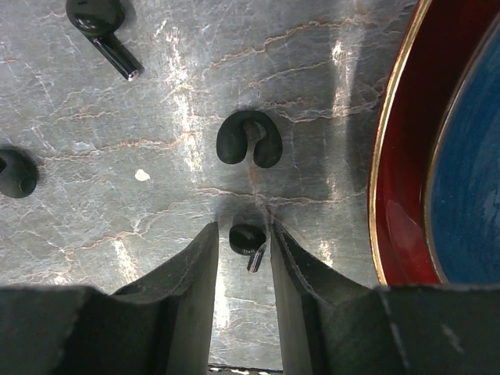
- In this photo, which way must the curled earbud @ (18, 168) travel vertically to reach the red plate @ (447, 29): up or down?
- Up
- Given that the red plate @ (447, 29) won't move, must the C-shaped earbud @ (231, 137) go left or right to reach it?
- Right
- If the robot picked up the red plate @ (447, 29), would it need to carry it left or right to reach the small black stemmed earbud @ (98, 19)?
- Left
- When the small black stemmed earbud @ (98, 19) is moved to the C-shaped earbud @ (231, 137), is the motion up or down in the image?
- Down
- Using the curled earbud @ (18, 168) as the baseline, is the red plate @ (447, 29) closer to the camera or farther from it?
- Closer
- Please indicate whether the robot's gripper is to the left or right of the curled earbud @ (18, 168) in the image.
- Right
